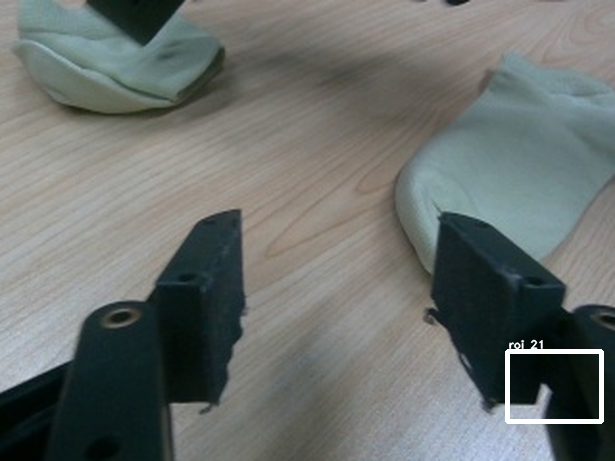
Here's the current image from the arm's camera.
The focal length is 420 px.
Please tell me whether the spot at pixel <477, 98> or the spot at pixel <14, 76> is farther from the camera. My answer is the spot at pixel <477, 98>.
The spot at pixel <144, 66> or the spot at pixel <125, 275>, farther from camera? The spot at pixel <144, 66> lies farther out.
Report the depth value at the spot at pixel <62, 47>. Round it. 7 inches or so.
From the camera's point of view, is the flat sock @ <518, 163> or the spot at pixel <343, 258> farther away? My answer is the flat sock @ <518, 163>.
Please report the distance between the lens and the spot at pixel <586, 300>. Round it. Somewhere near 6 inches.
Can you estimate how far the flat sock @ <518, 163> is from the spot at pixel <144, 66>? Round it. Best guess: 7 inches.
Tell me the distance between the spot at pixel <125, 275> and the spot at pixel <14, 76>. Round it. Estimated: 5 inches.
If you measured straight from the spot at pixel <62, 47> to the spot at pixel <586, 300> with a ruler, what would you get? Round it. It's about 10 inches.
